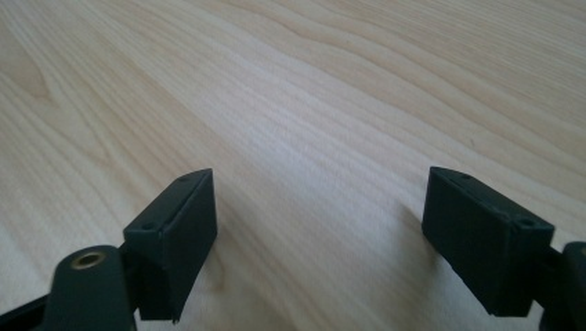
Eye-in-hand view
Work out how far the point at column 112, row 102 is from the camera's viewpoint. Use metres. 0.131 metres.
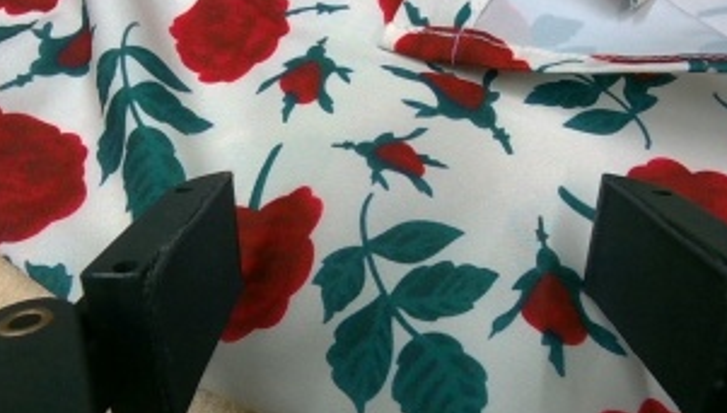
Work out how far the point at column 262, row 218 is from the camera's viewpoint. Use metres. 0.151 metres.
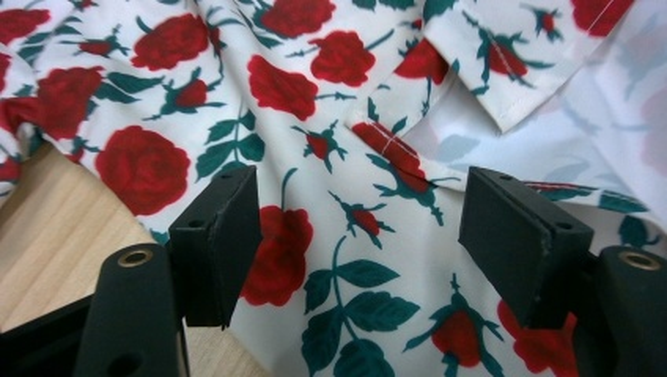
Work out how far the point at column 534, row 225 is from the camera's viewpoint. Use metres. 0.065 metres.
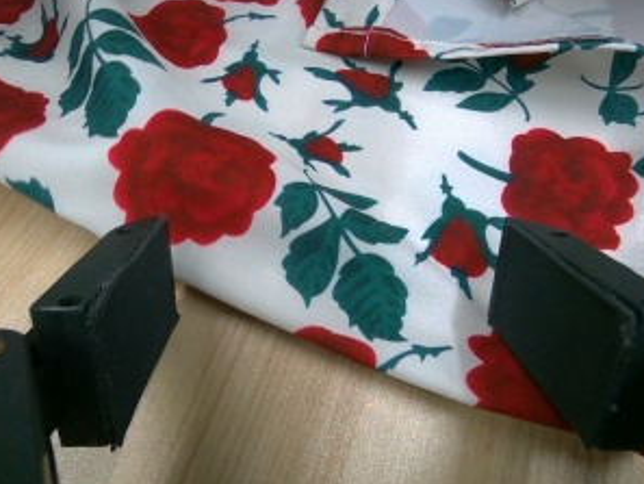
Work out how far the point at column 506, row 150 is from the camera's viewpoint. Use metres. 0.145 metres.
